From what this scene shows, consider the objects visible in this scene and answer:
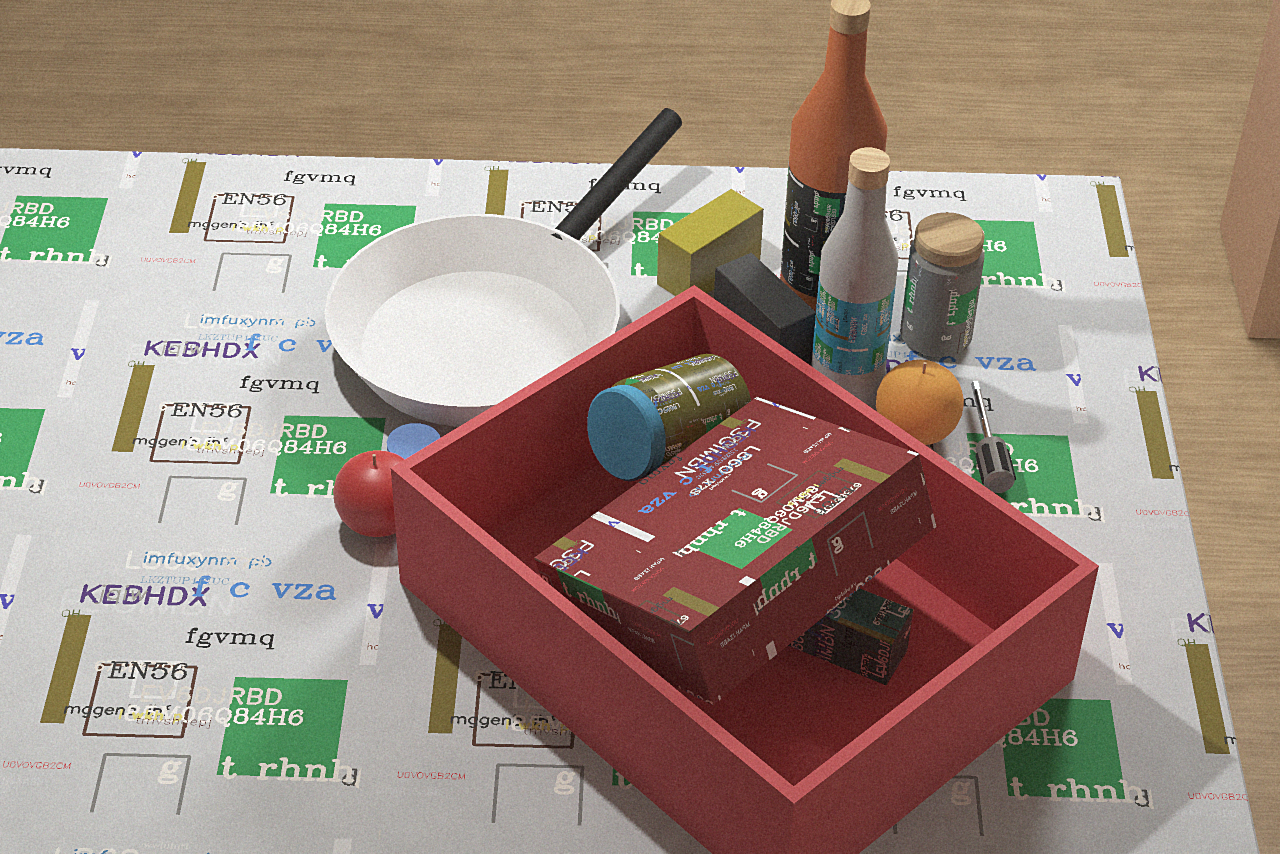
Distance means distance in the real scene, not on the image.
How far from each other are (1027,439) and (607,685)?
474 millimetres

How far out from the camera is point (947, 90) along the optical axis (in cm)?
357.7

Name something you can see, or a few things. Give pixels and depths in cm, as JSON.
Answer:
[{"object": "block", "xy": [708, 242], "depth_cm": 195.7}]

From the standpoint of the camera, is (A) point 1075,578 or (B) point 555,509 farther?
(B) point 555,509

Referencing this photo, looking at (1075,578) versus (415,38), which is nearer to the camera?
(1075,578)

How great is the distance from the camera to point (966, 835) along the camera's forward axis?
159.2 centimetres

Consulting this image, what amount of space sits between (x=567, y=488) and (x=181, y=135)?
1.82 m

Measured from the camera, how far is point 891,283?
71.51 inches

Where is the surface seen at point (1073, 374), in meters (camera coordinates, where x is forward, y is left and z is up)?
(1.930, -0.356, 0.043)

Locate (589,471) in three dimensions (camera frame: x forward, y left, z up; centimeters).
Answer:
(183.5, 3.9, -3.5)

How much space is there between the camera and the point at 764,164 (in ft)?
11.27

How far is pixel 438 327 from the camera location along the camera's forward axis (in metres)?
1.95

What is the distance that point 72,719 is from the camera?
1.65m

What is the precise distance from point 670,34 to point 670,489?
2.13 metres

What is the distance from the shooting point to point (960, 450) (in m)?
1.86

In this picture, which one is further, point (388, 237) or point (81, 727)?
point (388, 237)

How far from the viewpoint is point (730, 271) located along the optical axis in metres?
1.92

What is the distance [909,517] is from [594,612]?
227mm
